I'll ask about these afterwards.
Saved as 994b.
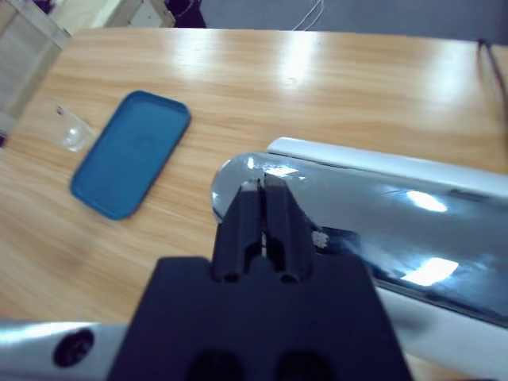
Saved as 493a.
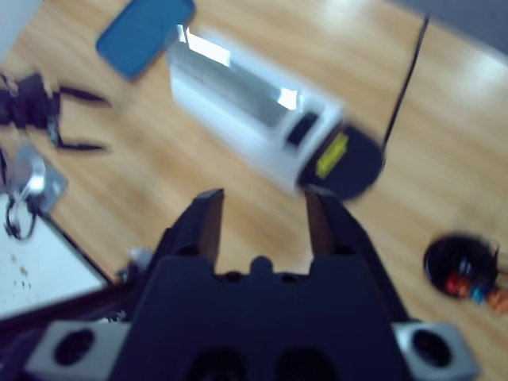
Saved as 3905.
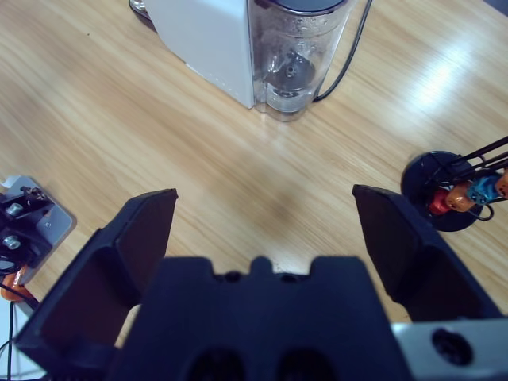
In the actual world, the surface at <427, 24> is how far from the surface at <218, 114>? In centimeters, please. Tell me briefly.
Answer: 36.9cm
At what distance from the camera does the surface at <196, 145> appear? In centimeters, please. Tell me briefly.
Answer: The surface at <196, 145> sits about 33.7cm away.
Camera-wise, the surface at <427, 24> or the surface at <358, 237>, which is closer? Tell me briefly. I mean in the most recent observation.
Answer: The surface at <358, 237>, it seems.
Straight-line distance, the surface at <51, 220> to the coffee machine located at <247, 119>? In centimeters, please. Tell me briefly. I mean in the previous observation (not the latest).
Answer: About 59.0cm apart.
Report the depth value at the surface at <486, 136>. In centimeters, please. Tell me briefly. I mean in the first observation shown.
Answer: The camera is 29.3cm from the surface at <486, 136>.
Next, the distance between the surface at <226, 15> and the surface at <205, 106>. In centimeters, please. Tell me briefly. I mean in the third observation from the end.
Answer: Close to 139.4cm.
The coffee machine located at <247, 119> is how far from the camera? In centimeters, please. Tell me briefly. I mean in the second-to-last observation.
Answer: It's 25.4cm away.
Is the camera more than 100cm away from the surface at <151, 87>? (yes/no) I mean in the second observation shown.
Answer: no
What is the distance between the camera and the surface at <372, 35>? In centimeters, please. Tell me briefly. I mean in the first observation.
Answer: I'd estimate 36.3cm.
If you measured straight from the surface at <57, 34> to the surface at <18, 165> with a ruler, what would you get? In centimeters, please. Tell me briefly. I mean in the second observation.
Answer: Somewhere around 37.0cm.
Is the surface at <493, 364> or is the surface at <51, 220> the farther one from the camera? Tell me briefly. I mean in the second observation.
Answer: The surface at <51, 220> is deeper.
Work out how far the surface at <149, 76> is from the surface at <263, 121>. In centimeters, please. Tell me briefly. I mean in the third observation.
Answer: Just about 18.9cm.
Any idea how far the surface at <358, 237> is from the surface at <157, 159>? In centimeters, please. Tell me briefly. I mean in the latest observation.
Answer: Somewhere around 29.7cm.
